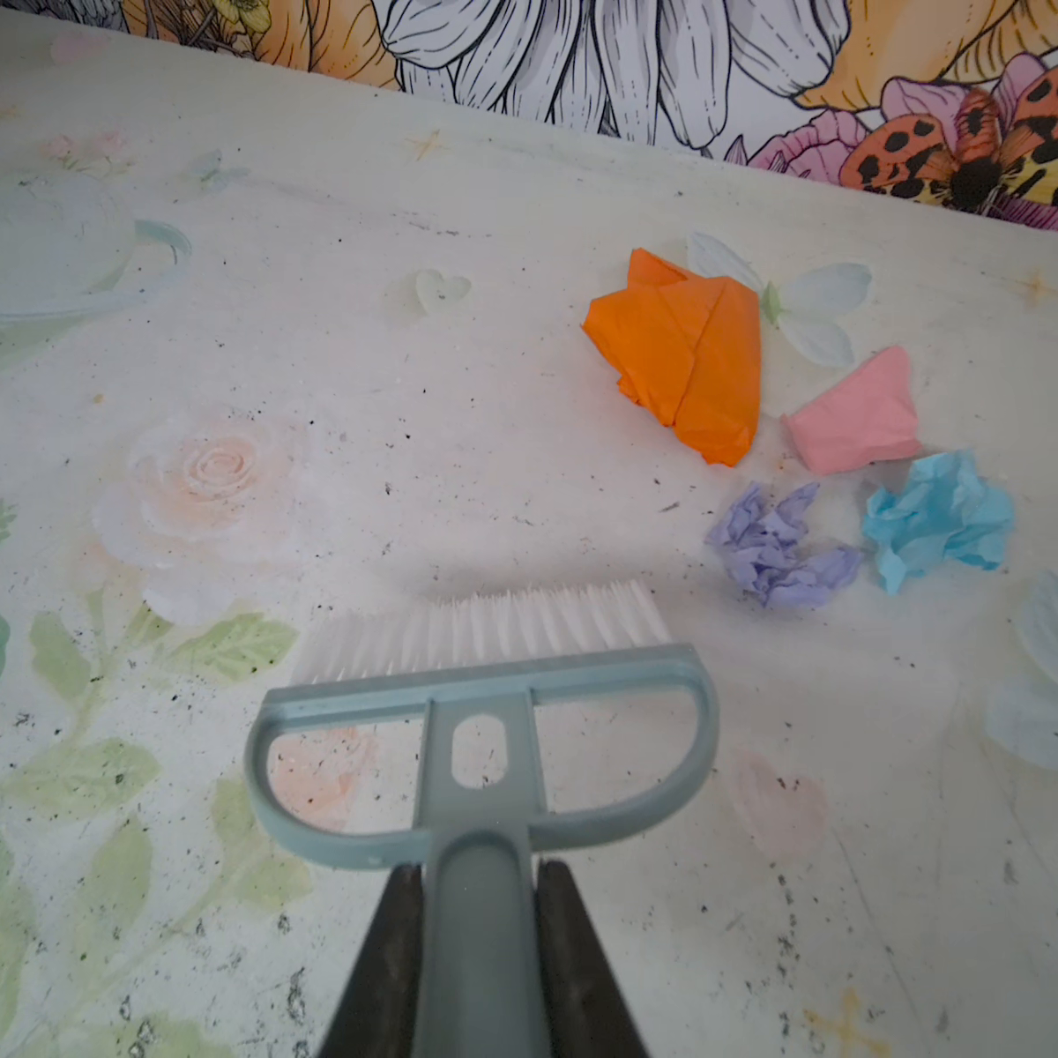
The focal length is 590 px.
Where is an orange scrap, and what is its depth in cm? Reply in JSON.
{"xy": [676, 328], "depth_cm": 28.9}
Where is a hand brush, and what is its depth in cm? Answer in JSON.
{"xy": [465, 677], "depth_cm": 12.1}
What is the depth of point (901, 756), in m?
0.226
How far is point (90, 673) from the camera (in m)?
0.253
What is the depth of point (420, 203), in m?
0.383
